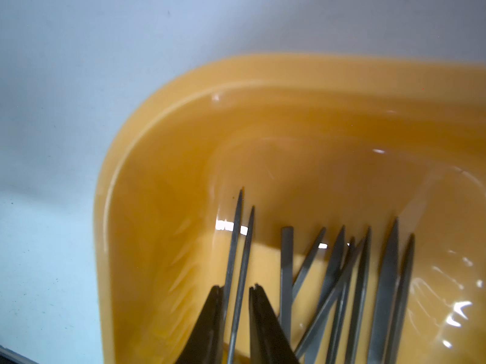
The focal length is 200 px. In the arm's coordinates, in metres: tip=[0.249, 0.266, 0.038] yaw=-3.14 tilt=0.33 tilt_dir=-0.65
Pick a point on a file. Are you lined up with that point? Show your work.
File: pixel (243, 274)
Spot straight below the gripper: (245, 259)
Gap right in the picture: about -0.001 m
Gap up in the picture: about -0.010 m
Picture right, in the arm's axes = (cos(yaw), sin(yaw)) = (cos(-3.14), sin(-3.14)) = (-1.000, -0.002)
Picture up, in the arm's axes = (-sin(yaw), cos(yaw)) = (0.002, -1.000)
Move = gap right * picture right + gap up * picture up = -0.001 * (-1.000, -0.002) + (-0.010) * (0.002, -1.000) = (0.001, 0.010) m
Target = tip + move = (0.249, 0.266) + (0.001, 0.010) = (0.250, 0.276) m
Length of the move = sqrt(0.001^2 + 0.010^2) = 0.010 m
Lined up (within 0.02 m)? 0.010 < 0.02, so yes
